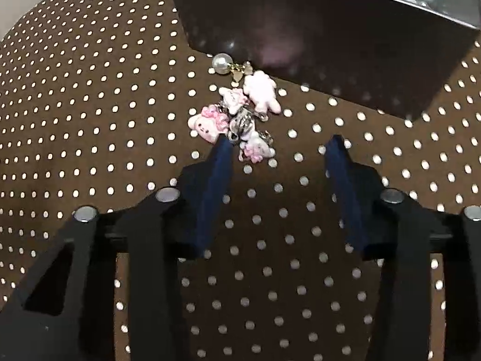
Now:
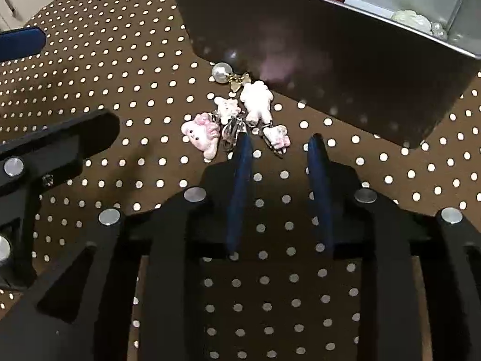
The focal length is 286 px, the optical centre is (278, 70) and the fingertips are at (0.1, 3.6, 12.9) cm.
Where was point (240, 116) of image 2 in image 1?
[246, 106]
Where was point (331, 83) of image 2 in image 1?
[332, 65]
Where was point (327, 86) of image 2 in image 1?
[329, 68]
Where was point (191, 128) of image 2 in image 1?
[199, 122]
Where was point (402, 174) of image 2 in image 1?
[409, 144]
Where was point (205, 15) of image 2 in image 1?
[202, 5]
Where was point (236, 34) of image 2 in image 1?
[233, 23]
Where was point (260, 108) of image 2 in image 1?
[266, 95]
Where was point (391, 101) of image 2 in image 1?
[392, 77]
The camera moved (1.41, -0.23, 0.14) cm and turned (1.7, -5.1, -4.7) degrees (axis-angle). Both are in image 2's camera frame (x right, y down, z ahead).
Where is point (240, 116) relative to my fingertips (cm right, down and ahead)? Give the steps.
In image 1: (246, 106)
Lens distortion: small
Corrected for the turn = (246, 106) rotated by (-1.7, 5.1, 4.7) degrees = (268, 113)
Disparity in x = 268 - 240 = 28 px
Pixels from centre = 268 - 278 = -10 px
Depth = (focal length * move right - pixels from centre * move ahead) / disparity = (286 * 1.41 - (-10) * 0.14) / 28 = (403.26 - (-1.4)) / 28 = 404.66 / 28 = 14.5 cm
Right of the camera = (x - centre x) * depth / focal length = (240 - 278) * 14.5 / 286 = -1.9 cm
Down from the camera = (y - centre y) * depth / focal length = (116 - 70) * 14.5 / 286 = 2.3 cm
From the fingertips = (right, down, depth) - fingertips = (-1.9, 2.3, 14.5) - (0.1, 3.6, 12.9) = (-2.0, -1.3, 1.6) cm
Between the fingers? no
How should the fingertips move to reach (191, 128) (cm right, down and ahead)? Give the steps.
In image 1: (199, 122)
Lens distortion: too large to triangulate
Estimated depth ~ 13.1 cm
Right of the camera ~ -4.2 cm
Down from the camera ~ 2.8 cm
From the fingertips = (right, down, depth) - fingertips = (-4.2, 2.8, 13.1) - (0.1, 3.6, 12.9) = (-4.3, -0.8, 0.2) cm
Between the fingers? maybe
